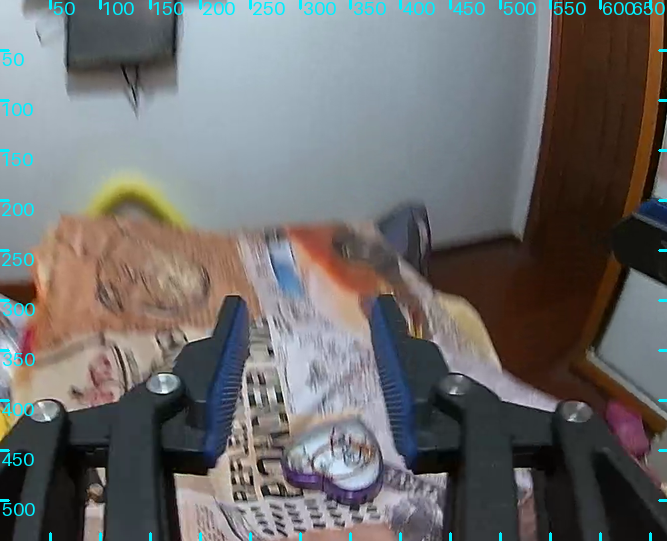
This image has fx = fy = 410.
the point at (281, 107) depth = 1.450 meters
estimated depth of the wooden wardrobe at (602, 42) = 1.443 meters
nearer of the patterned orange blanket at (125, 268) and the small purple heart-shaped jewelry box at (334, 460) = The small purple heart-shaped jewelry box
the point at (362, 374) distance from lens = 0.541 meters
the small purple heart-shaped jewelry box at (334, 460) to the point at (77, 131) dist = 1.371 meters
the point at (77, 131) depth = 1.176 meters
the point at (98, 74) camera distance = 1.116 meters
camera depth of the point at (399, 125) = 1.695 meters
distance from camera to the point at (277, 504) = 0.347 meters
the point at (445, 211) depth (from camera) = 2.043 meters
